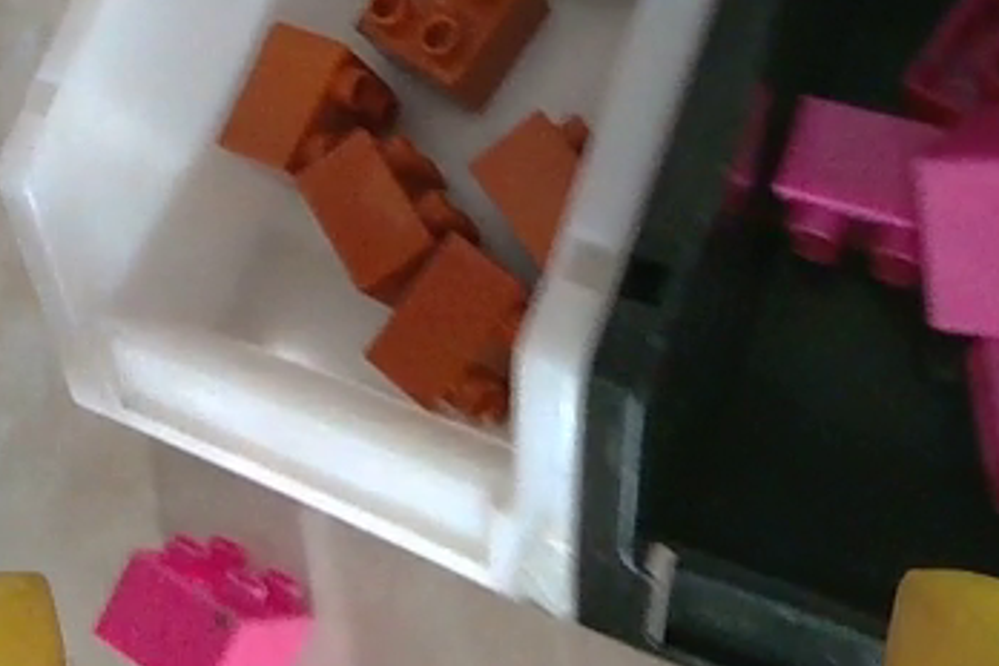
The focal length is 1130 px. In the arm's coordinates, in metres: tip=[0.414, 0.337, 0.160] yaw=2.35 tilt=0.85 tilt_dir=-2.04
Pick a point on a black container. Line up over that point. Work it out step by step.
Black container: pixel (756, 538)
Going straight down, the gripper lands at: (689, 614)
Offset right in the image: about 0.008 m
Offset up in the image: about 0.014 m
Image right, in the arm's axes = (cos(yaw), sin(yaw)) = (cos(2.35), sin(2.35)) = (-0.703, 0.711)
Image up, in the arm's axes = (-sin(yaw), cos(yaw)) = (-0.711, -0.703)
Move = offset right * image right + offset up * image up = 0.008 * (-0.703, 0.711) + 0.014 * (-0.711, -0.703) = (-0.016, -0.004) m
Goal = tip + move = (0.414, 0.337) + (-0.016, -0.004) = (0.398, 0.333) m
Distance to move = sqrt((-0.016)^2 + (-0.004)^2) = 0.016 m
Lined up before the move (within 0.02 m)? 0.016 < 0.02, so yes
